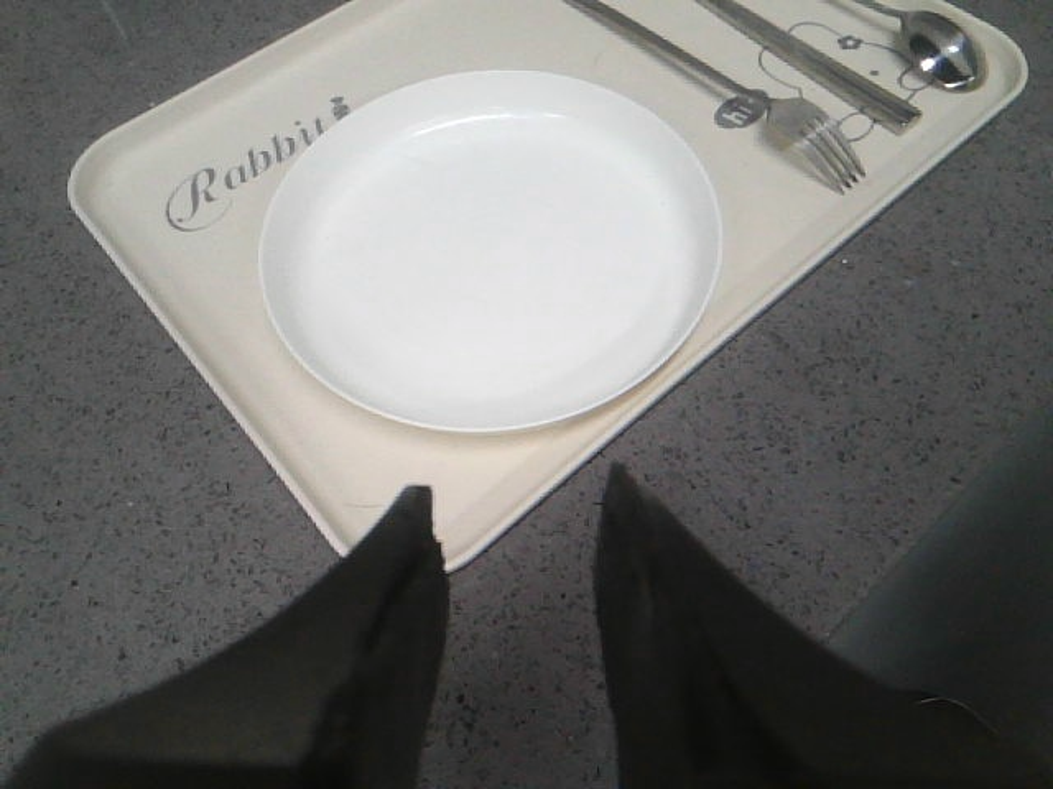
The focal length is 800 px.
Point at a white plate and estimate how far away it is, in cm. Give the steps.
Position in the image: (491, 247)
Edge pixels: (260, 251), (719, 251)
Apparent size = 719 - 260 = 459 px
True size ~ 18.2 cm
Depth = focal length * true size / apparent size = 800 * 18.2 / 459 = 31.7 cm
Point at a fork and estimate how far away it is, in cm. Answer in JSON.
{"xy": [795, 122], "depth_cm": 35.0}
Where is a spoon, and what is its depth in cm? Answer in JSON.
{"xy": [941, 50], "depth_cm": 37.9}
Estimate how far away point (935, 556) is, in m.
0.27
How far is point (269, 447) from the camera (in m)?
0.29
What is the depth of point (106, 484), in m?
0.30
